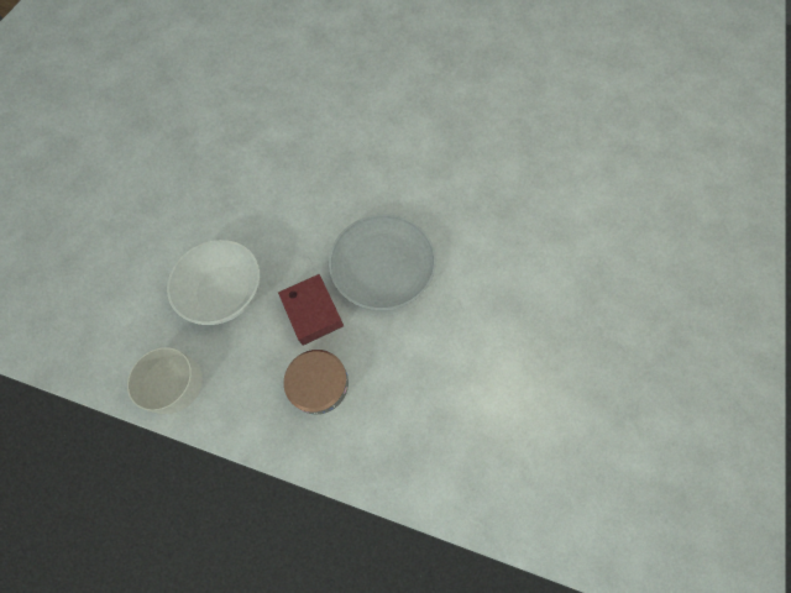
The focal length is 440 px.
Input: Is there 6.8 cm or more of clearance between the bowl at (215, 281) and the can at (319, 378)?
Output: Yes
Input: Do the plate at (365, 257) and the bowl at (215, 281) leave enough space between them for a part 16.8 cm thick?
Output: No
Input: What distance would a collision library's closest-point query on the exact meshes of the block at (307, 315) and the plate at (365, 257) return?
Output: About 1.3 cm
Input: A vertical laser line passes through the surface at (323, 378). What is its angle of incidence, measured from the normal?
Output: About 0 deg
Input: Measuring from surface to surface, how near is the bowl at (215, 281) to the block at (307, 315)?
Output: About 2.8 cm
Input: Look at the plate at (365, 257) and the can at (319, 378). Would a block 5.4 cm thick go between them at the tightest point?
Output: Yes
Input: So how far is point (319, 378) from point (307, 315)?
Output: About 9.5 cm
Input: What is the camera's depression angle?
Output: About 67 deg
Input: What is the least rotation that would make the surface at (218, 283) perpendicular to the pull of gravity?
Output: About 0 deg
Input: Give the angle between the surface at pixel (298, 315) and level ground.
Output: About 0 deg
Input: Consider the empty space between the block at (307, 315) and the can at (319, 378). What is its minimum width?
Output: About 2.0 cm
